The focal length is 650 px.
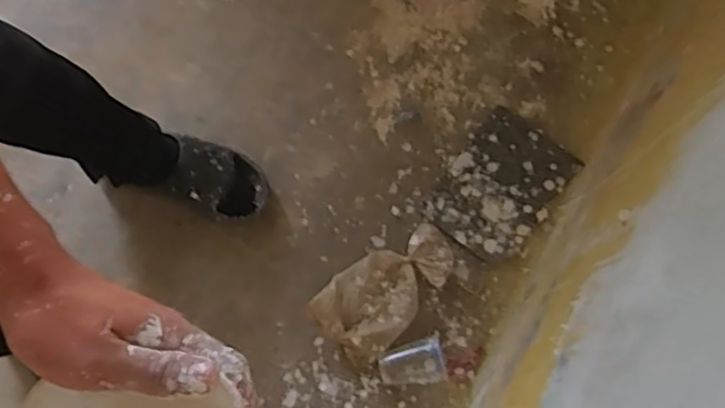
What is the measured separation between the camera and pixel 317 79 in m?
1.09

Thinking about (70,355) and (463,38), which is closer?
(70,355)

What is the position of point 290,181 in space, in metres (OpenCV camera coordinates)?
(-0.116, -0.036, 1.045)

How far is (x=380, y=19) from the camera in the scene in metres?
1.14

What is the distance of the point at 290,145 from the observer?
3.479 feet

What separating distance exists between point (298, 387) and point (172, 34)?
0.62 meters

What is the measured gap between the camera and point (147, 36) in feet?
3.61

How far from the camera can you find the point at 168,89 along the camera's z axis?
3.532ft

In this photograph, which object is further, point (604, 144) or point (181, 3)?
point (181, 3)

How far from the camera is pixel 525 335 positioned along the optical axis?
0.85m

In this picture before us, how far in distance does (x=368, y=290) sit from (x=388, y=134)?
259 millimetres

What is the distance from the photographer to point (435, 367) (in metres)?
0.96

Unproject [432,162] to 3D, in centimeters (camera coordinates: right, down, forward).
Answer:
(11.5, -6.7, 106.2)

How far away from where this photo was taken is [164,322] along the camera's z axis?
336mm

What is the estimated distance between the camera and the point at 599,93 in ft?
3.65

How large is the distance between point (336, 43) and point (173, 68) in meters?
0.28

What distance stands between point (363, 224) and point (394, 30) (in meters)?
0.36

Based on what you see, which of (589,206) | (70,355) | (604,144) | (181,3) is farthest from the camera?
(181,3)

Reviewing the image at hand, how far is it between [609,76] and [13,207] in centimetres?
102.0

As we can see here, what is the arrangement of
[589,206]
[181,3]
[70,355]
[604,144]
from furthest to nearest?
[181,3]
[604,144]
[589,206]
[70,355]

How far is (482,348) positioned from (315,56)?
21.75 inches

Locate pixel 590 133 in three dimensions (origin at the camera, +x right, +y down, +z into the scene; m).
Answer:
(0.380, -0.118, 1.084)
